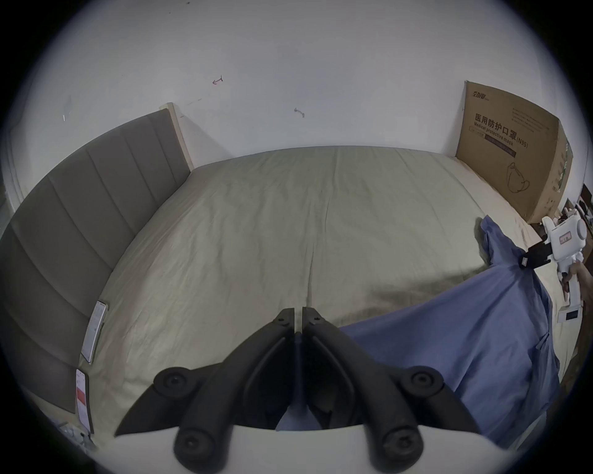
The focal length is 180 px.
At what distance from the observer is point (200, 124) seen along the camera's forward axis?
64.0cm

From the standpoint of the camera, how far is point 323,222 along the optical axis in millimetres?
351

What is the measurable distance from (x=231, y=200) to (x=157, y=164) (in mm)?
415

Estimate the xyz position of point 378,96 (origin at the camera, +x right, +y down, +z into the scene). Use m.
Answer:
(0.362, -0.622, 0.553)

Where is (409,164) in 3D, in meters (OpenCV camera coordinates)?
(0.429, -0.280, 0.545)

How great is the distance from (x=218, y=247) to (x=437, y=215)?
19.75 inches

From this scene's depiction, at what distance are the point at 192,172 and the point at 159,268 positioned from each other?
63.5 cm

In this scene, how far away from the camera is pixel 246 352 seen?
0.064m

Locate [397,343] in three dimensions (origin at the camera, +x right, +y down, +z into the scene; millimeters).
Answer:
(114, 119, 154)

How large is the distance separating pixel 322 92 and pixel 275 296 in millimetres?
779

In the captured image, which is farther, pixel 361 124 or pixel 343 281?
pixel 361 124

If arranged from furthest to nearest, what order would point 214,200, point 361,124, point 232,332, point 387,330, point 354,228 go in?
point 361,124 → point 214,200 → point 354,228 → point 232,332 → point 387,330

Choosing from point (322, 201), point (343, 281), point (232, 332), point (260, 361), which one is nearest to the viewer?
point (260, 361)

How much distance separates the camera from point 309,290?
0.249 meters

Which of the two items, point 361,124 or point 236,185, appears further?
point 361,124

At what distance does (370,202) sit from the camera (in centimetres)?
38.7

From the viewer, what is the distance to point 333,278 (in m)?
0.258

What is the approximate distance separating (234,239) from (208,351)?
21.8cm

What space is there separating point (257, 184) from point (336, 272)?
36.8 cm

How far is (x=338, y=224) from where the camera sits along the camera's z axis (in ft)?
1.123

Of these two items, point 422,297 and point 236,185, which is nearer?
point 422,297

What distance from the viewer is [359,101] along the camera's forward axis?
0.582m

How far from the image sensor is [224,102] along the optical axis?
58.4cm
